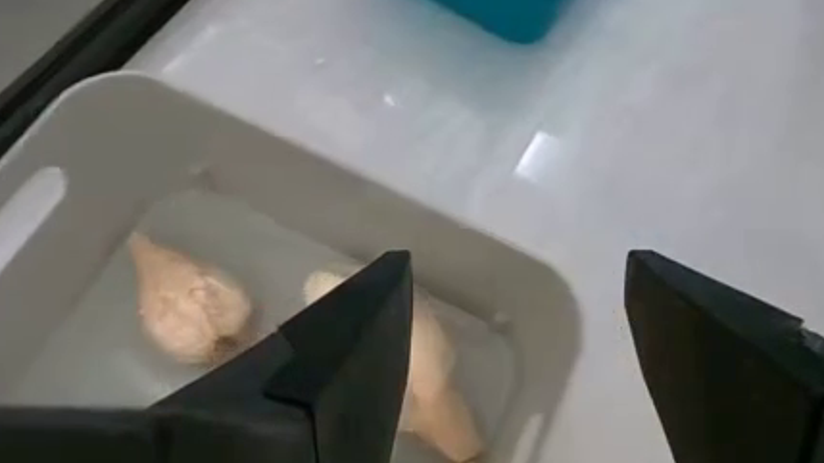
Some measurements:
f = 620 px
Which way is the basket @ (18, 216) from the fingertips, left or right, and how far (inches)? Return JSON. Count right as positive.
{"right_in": -6}
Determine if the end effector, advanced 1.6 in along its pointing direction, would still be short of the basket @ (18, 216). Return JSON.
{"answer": true}
